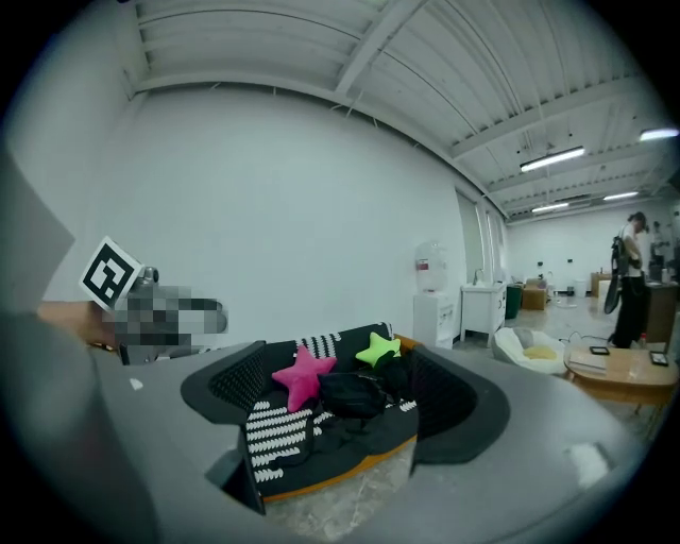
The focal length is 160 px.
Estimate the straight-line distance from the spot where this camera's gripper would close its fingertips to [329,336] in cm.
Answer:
101.4

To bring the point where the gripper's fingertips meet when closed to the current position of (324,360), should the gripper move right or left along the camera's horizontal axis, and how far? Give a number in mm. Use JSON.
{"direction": "left", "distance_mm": 73}

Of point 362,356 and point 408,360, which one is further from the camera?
point 362,356

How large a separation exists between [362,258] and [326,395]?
925 millimetres

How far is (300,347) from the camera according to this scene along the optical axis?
89.7cm

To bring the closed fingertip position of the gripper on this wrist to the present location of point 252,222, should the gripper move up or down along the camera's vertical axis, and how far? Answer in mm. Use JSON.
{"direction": "up", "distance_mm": 342}

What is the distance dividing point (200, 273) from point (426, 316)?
1.719 metres

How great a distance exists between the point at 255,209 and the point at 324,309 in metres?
0.798

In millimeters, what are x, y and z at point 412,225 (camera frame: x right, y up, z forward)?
(752, 436, 1507)

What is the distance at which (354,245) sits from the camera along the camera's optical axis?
119.9cm

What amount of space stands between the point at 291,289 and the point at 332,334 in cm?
41.3

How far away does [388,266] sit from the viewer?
1328 millimetres

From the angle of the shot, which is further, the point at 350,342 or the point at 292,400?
the point at 350,342

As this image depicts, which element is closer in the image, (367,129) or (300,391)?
(300,391)

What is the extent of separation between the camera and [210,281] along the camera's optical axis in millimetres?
793

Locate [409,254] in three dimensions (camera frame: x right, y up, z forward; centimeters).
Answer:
(67.9, 13.8, 145.0)

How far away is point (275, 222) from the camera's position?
38.23 inches

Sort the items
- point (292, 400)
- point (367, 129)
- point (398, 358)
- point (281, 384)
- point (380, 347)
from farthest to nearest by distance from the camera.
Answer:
point (367, 129), point (380, 347), point (398, 358), point (281, 384), point (292, 400)

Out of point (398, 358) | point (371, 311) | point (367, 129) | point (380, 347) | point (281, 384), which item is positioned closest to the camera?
point (281, 384)

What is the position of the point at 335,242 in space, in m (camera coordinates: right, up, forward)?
(-0.022, 0.187, 1.135)

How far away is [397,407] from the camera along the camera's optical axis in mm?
614

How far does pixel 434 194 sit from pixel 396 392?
6.928 feet

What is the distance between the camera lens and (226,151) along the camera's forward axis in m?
0.840

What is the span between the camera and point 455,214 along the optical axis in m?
1.965

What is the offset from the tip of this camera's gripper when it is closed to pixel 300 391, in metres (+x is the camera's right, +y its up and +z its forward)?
(-0.187, -0.573, 0.585)

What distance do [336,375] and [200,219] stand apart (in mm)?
1150

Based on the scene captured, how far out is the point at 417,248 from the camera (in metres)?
1.505
